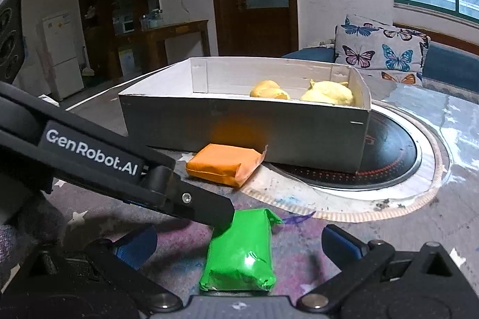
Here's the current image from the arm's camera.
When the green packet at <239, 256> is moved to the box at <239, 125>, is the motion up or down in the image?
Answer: Up
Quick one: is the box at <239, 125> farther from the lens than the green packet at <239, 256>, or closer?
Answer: Farther
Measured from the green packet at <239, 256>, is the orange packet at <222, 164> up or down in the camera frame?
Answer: Up
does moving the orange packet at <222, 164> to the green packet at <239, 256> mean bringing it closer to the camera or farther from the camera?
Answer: Closer
